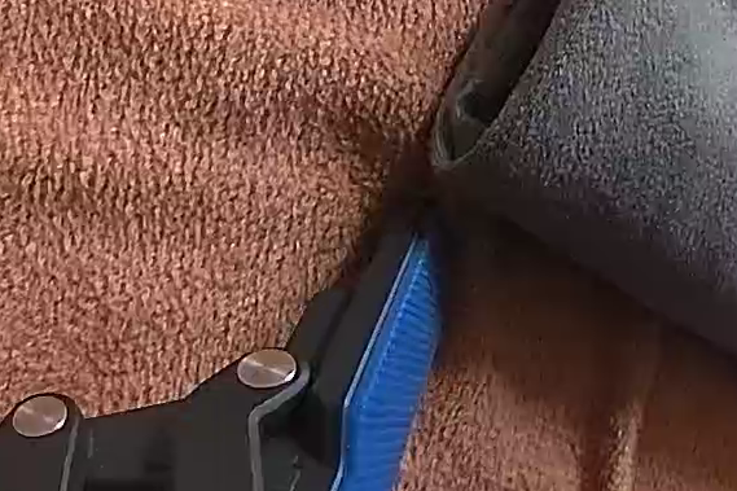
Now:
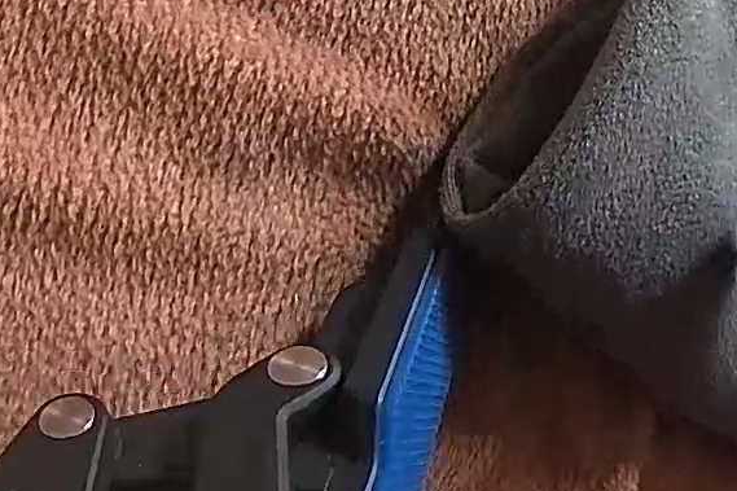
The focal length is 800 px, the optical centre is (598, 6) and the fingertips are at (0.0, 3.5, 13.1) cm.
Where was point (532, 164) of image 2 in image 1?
[510, 97]
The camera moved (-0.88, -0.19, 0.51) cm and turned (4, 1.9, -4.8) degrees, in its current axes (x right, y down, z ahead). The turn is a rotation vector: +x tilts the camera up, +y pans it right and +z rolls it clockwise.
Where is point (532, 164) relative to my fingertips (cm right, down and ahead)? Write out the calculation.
Same point in image 1: (510, 97)
Lens distortion: small
Corrected for the turn = (510, 97) rotated by (-4, -1.9, 4.8) degrees = (472, 146)
Shift in x = 472 − 532 = -60 px
Pixels from centre = 472 − 598 = -126 px
Depth = (focal length × move right − pixels from centre × move ahead) ÷ shift = (800 × (-0.88) − (-126) × 0.51) ÷ (-60) = (-704 − (-64.26)) ÷ (-60) = -639.74 ÷ (-60) = 10.7 cm
Right of the camera = (x − centre x) × depth ÷ focal length = (532 − 598) × 10.7 ÷ 800 = -0.9 cm
Down from the camera = (y − centre y) × depth ÷ focal length = (164 − 6) × 10.7 ÷ 800 = 2.1 cm
Offset = (right, down, depth) − fingertips = (-0.9, 2.1, 10.7) − (0.0, 3.5, 13.1) = (-0.9, -1.4, -2.4) cm
Is that point where the fingertips would close? no
